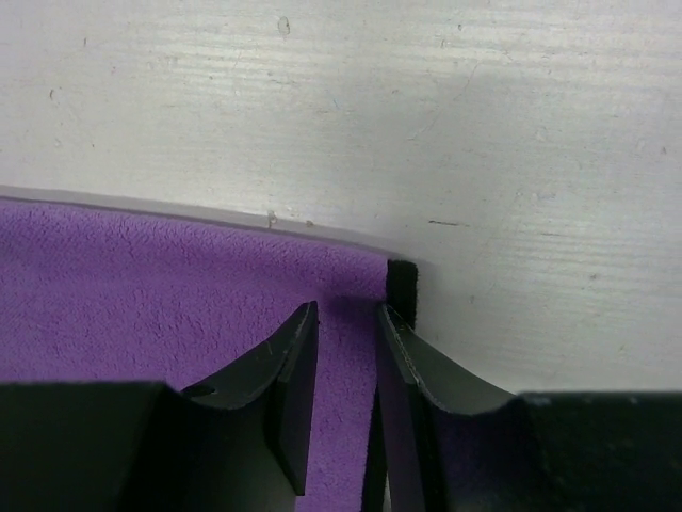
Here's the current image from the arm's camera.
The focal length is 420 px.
Looking through the camera, pixel (283,240) is about 15.6cm away.
Looking through the camera, pixel (289,367) is about 8.8cm away.
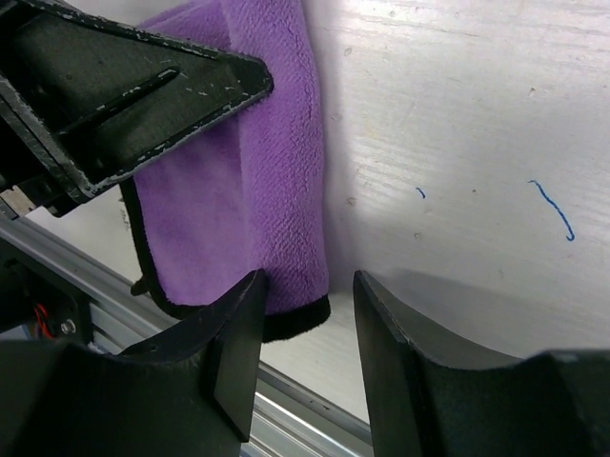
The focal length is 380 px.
Looking through the camera, pixel (148,234) is about 20.4cm away.
Looking through the camera, pixel (133,339) is about 30.1cm away.
